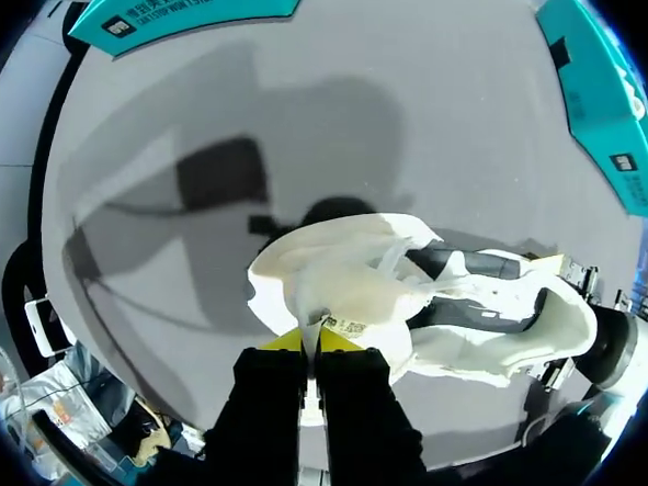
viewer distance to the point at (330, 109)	0.183 m
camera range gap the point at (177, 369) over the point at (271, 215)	0.038 m
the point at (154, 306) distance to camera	0.227 m
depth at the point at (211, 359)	0.229 m
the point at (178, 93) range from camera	0.190 m
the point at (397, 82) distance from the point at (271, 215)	0.175 m
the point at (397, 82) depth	0.174 m
